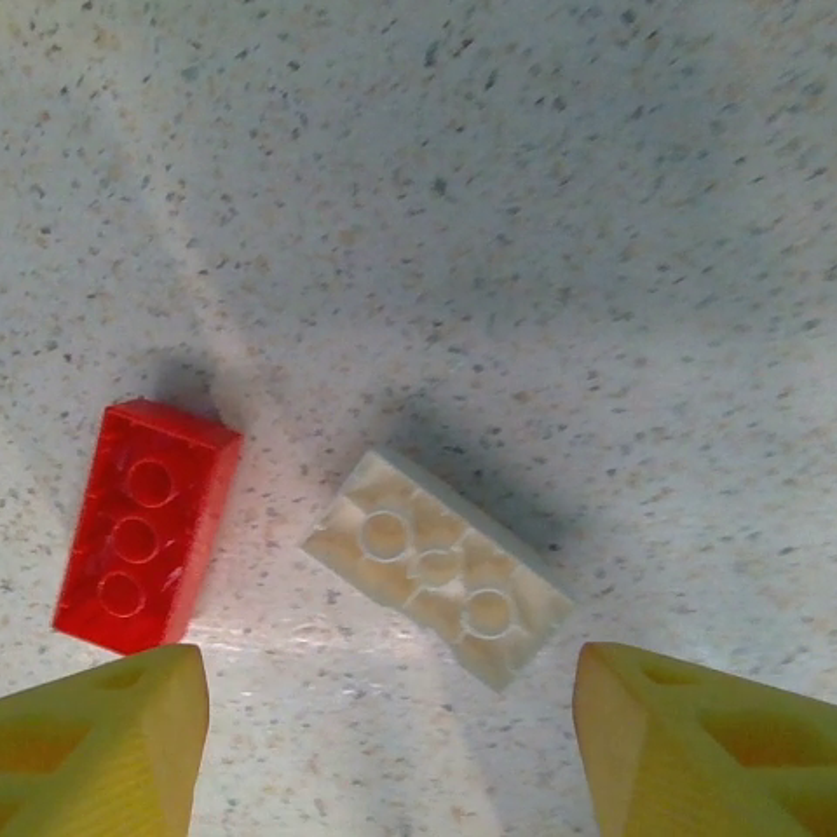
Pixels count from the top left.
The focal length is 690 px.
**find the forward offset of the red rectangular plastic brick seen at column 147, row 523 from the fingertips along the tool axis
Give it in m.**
Still 0.077 m.

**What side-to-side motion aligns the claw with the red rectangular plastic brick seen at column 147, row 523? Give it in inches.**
Close to 2.4 in left.

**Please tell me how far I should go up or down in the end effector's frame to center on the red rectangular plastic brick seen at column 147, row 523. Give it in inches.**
The gripper should go 1.1 in down.

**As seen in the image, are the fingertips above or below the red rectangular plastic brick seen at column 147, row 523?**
The fingertips appear below the red rectangular plastic brick seen at column 147, row 523 in the image.

